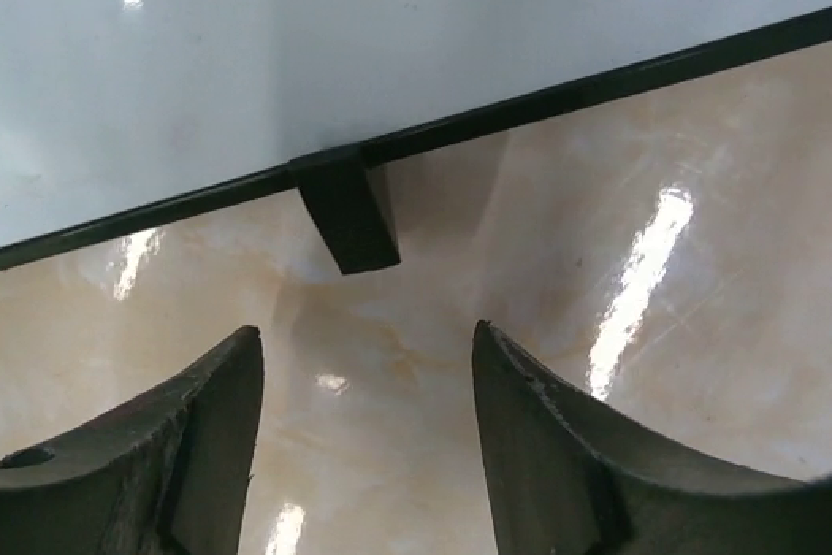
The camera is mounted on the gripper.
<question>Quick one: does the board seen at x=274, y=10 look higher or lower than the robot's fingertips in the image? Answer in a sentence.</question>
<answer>In the image, the board seen at x=274, y=10 appears higher than the robot's fingertips.</answer>
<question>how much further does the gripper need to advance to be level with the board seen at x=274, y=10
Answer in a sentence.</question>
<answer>The gripper's remaining advance to be level with the board seen at x=274, y=10 is 0.056 m.</answer>
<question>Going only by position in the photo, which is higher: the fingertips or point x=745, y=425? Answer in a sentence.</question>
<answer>In the photo, the fingertips appear higher than point x=745, y=425.</answer>
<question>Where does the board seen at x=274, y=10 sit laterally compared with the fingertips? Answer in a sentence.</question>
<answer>Centering the tool tip on the board seen at x=274, y=10 calls for a sideways translation of 0.022 m to the left.</answer>
